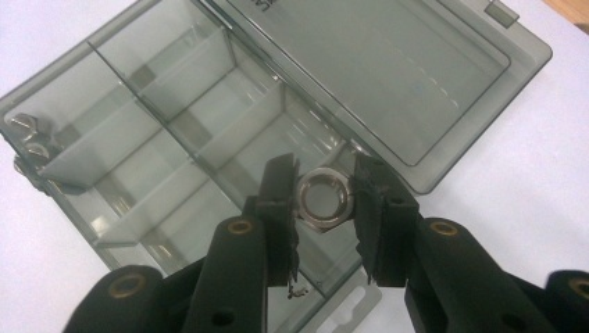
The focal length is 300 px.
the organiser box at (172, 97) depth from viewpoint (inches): 7
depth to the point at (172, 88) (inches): 7
